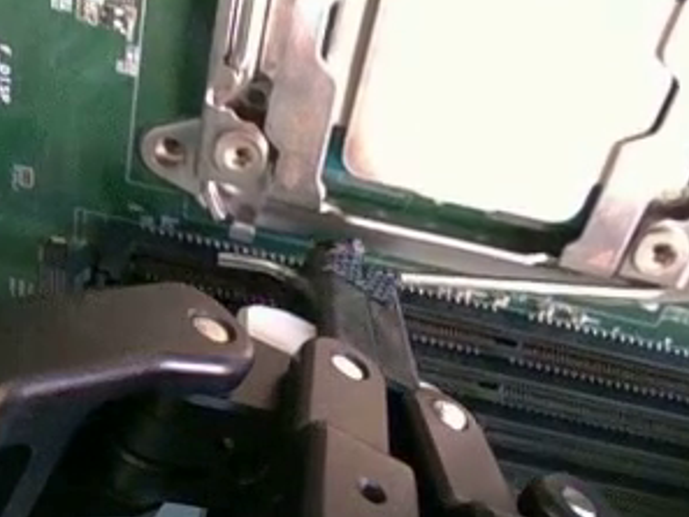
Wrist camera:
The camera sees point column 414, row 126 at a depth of 14.2 cm.
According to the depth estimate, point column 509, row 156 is 14.4 cm from the camera.
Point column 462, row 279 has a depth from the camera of 16.2 cm.
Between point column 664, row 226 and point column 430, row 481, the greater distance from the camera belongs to point column 664, row 226.
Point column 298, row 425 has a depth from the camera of 10.3 cm.
